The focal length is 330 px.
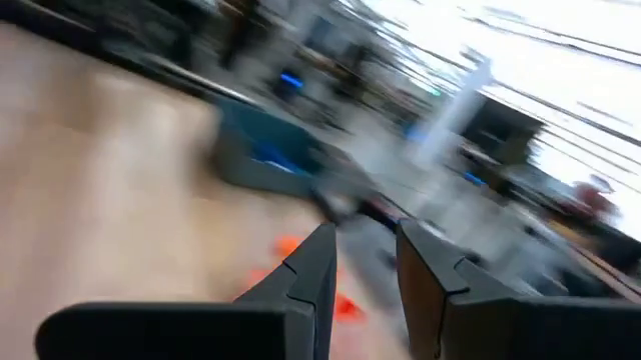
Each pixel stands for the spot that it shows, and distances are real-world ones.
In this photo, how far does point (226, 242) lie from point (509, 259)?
7.496ft

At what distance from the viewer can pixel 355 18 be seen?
3277mm

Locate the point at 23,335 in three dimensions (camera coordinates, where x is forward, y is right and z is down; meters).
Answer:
(0.187, -0.175, 0.090)

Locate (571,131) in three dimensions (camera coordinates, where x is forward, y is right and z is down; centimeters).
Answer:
(279.5, 215.2, -43.9)

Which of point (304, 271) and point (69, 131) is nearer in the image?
point (304, 271)

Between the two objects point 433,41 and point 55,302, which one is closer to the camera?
point 55,302

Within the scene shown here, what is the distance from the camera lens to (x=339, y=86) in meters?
3.368

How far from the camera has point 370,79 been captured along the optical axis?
10.926ft

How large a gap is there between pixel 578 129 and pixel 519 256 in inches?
57.88

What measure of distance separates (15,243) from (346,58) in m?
3.422

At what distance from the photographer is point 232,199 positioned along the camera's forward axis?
424 millimetres

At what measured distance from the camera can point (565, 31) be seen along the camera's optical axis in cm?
287.8

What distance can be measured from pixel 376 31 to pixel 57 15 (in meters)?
3.196

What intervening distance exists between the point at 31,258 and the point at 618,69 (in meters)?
3.756

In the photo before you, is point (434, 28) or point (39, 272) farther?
point (434, 28)

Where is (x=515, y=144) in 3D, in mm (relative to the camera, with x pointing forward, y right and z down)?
(1692, 1002, -196)

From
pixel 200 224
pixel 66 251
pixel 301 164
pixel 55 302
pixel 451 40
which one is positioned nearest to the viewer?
pixel 55 302

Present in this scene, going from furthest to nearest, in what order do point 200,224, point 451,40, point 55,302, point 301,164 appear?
point 451,40 > point 301,164 > point 200,224 > point 55,302

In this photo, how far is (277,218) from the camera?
0.450 meters

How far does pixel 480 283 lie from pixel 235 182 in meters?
0.430

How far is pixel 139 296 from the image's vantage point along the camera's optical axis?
24.5 cm

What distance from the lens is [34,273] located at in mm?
216

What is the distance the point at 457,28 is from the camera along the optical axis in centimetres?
323.2
